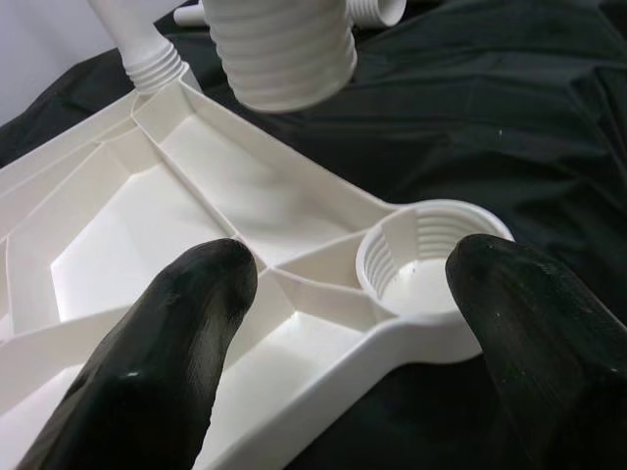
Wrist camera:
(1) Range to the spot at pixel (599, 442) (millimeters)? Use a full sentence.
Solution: The camera is separated from the spot at pixel (599, 442) by 58 millimeters.
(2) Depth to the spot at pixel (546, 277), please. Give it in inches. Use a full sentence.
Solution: Relative to the camera, the spot at pixel (546, 277) sits at a depth of 2.8 inches.
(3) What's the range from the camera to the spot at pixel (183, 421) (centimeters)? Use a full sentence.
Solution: The range from the camera to the spot at pixel (183, 421) is 6.3 centimeters.
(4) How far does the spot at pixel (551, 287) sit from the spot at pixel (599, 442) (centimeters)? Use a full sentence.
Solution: distance from the spot at pixel (599, 442) to the spot at pixel (551, 287) is roughly 2.3 centimeters
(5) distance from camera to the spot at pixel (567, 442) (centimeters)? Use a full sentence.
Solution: The spot at pixel (567, 442) lies at roughly 6.0 centimeters from the camera.
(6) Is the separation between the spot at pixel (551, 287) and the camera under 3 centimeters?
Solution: nope
